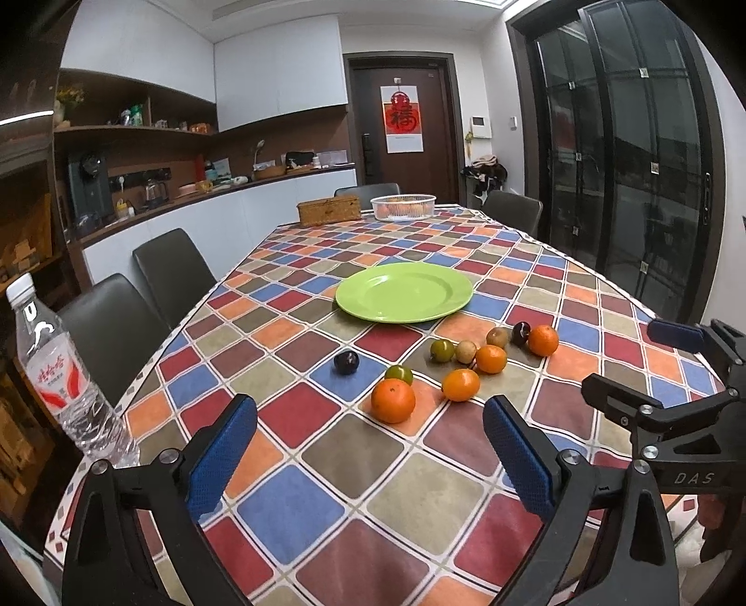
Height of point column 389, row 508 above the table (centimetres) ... 0
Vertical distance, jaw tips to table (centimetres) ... 11
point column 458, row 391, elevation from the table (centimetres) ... 2
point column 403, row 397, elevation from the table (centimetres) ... 3
